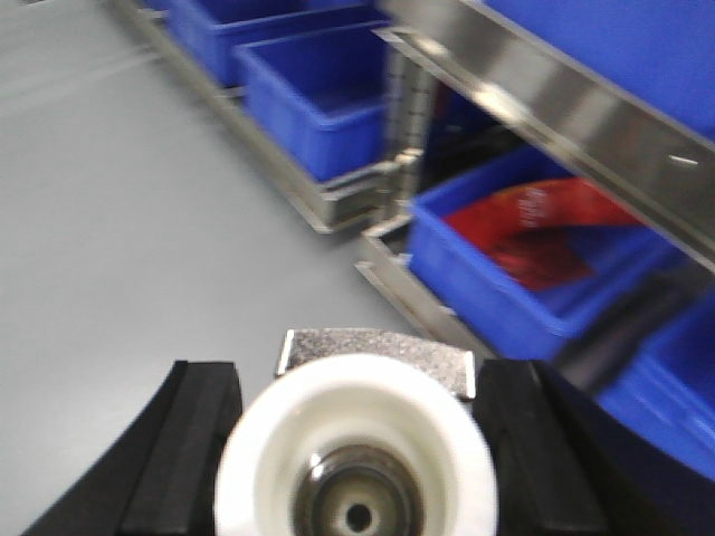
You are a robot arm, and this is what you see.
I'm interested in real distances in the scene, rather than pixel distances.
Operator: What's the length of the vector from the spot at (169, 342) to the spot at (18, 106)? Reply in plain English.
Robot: Best guess: 4.9 ft.
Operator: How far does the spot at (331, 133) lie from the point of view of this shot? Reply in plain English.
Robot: About 3.2 ft.
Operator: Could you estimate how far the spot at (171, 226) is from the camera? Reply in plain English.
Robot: The spot at (171, 226) sits about 4.5 ft away.
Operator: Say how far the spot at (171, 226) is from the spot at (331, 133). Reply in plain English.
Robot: Somewhere around 2.0 ft.
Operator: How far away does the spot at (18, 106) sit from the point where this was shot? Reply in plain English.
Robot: Approximately 7.1 ft.
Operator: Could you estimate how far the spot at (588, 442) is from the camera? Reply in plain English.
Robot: Somewhere near 0.3 ft.
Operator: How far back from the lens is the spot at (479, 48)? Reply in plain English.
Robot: The depth is 2.3 ft.
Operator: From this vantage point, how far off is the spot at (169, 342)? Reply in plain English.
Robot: Depth: 4.1 ft.
